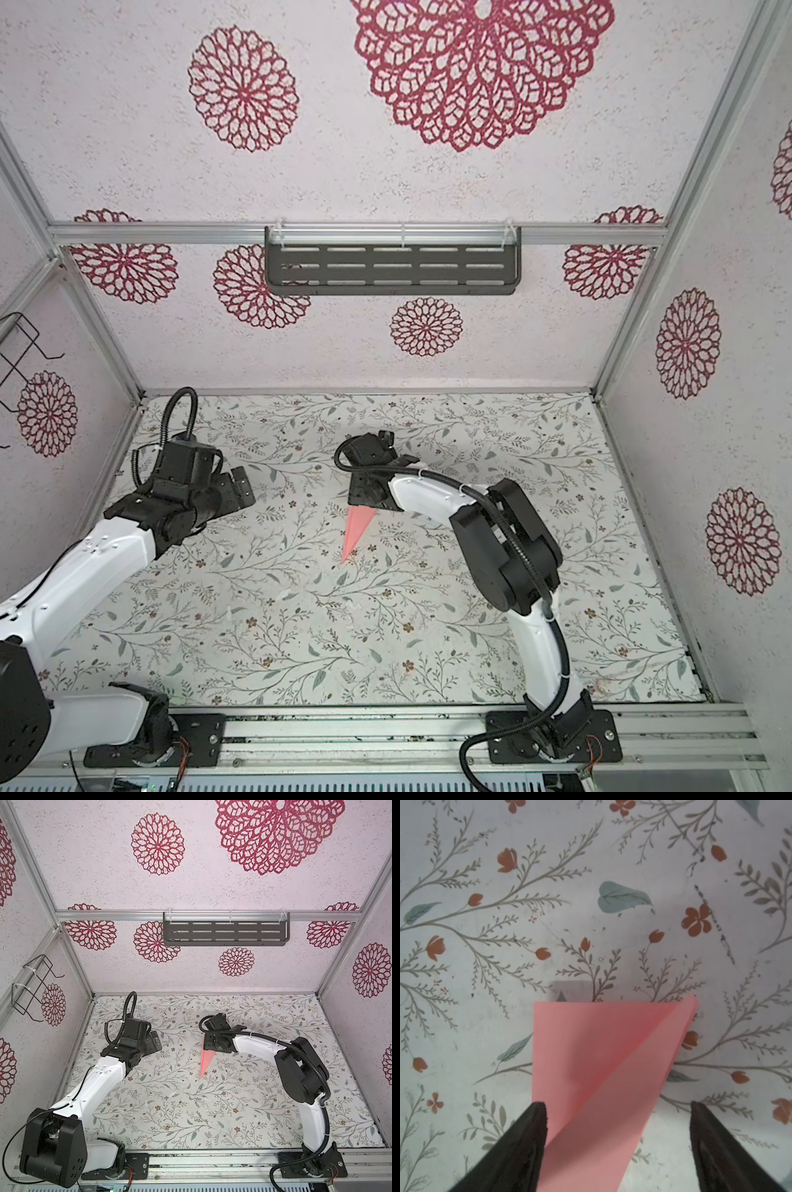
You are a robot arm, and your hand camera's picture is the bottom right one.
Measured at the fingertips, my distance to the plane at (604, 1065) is 1 in.
